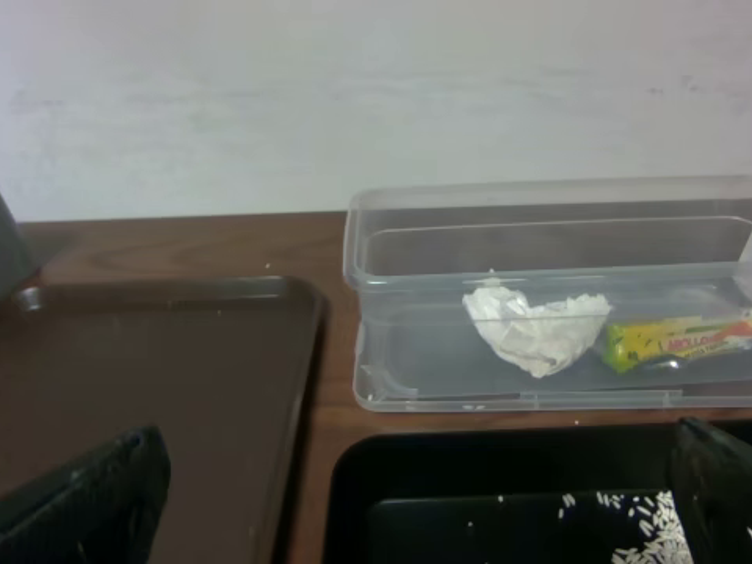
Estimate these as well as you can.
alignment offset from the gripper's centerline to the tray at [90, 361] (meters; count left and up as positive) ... 0.244, -0.145
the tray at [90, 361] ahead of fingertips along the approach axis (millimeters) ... 252
